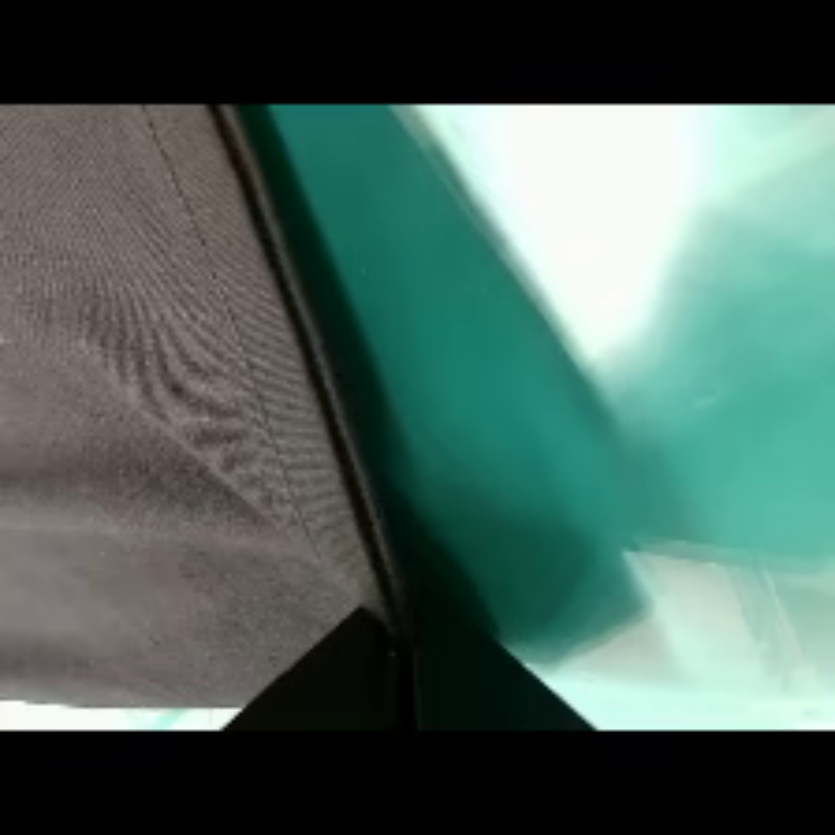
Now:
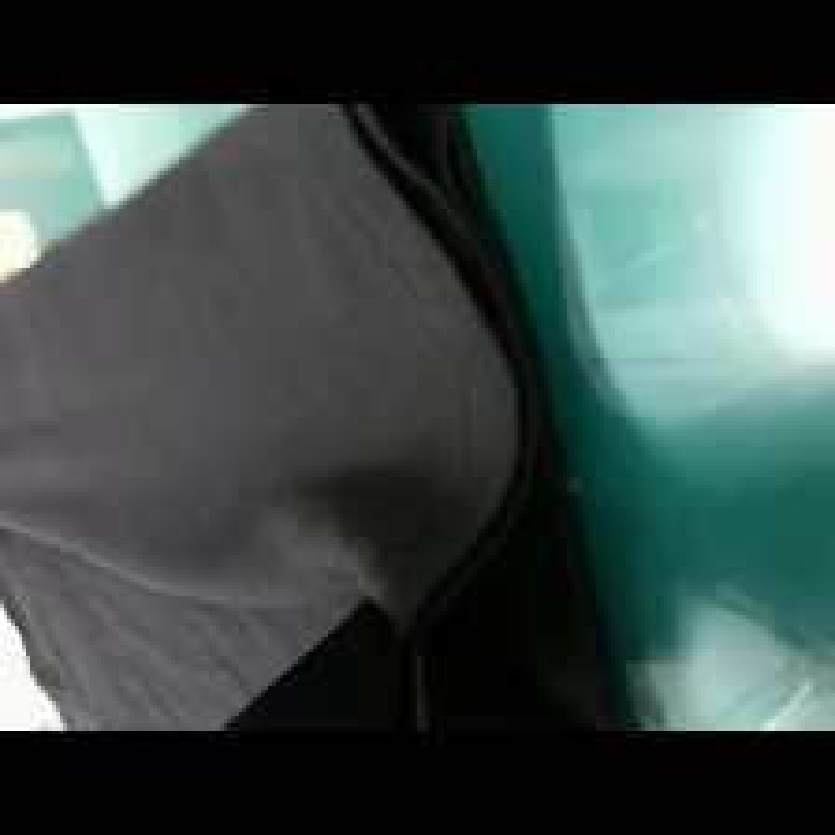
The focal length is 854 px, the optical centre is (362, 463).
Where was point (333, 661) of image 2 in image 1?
on the gripper
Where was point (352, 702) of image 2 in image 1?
on the gripper
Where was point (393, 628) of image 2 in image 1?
on the gripper
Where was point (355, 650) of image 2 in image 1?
on the gripper
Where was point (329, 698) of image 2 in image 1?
on the gripper
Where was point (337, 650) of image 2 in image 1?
on the gripper
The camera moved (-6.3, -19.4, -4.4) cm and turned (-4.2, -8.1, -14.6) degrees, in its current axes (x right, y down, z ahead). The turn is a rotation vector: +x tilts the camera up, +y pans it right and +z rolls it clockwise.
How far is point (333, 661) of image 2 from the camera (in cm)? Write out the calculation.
Same point in image 1: it moves with the camera, so can't triangulate
Depth ≈ 12.5 cm
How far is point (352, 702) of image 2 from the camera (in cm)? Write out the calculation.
Same point in image 1: it moves with the camera, so can't triangulate
Depth ≈ 11.2 cm
